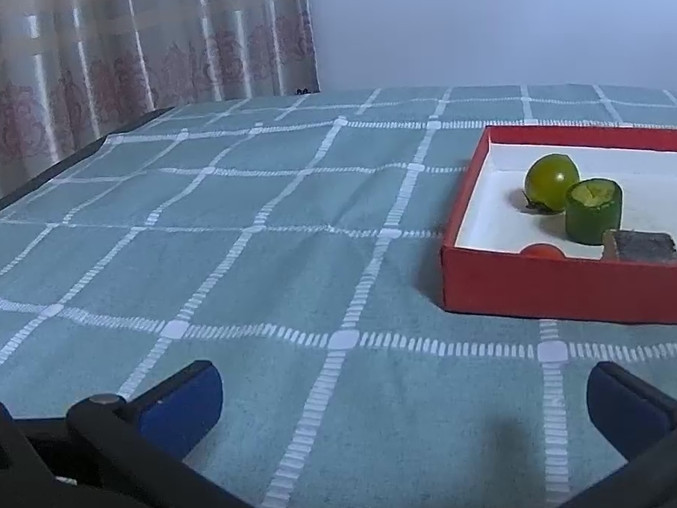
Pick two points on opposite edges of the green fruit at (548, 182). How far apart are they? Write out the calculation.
Actual size ~ 3.7 cm
Endpoints: (535, 209), (564, 154)
Size in the image = sqrt((564 - 535)**2 + (209 - 154)**2) = 62 px
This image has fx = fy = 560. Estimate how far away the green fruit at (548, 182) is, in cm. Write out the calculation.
Depth = focal length * actual size / size in the image = 560 * 3.7 / 62 = 33.4 cm
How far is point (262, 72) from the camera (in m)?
1.265
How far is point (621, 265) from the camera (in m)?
0.216
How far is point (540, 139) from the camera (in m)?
0.387
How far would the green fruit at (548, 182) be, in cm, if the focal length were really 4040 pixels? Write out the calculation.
Depth = focal length * actual size / size in the image = 4040 * 3.7 / 62 = 241.1 cm
